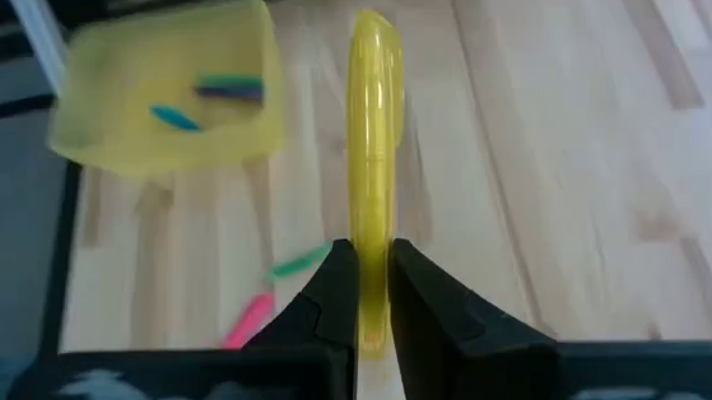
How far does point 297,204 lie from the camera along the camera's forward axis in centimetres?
34.8

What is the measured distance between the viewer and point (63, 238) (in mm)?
367

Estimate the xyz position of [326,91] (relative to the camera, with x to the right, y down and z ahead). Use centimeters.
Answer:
(-2.7, -10.0, 38.0)

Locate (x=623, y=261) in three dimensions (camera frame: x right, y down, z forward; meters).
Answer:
(0.188, 0.044, 0.299)

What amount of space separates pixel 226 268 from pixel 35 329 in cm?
18.2

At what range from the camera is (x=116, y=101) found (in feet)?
1.29

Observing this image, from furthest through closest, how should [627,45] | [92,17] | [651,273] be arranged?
[92,17], [627,45], [651,273]

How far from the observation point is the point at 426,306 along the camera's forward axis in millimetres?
74

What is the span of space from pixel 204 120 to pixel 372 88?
1.074 ft

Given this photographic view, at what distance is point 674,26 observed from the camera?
352mm

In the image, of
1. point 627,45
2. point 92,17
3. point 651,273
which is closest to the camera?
point 651,273

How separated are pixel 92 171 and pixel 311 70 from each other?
0.23 meters

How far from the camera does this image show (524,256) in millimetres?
309

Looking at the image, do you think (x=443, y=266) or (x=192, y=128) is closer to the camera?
(x=443, y=266)

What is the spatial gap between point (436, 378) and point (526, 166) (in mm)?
292

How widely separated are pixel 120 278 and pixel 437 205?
27.4cm

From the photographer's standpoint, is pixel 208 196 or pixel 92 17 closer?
pixel 208 196

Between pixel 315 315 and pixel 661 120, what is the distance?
1.198 ft

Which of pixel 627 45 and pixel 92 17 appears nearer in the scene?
pixel 627 45

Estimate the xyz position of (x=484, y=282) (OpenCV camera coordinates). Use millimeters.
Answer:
(94, 60, 308)

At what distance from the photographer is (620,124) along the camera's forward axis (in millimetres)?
331

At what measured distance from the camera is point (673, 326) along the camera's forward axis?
0.927ft

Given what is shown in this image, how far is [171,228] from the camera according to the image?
14.04 inches
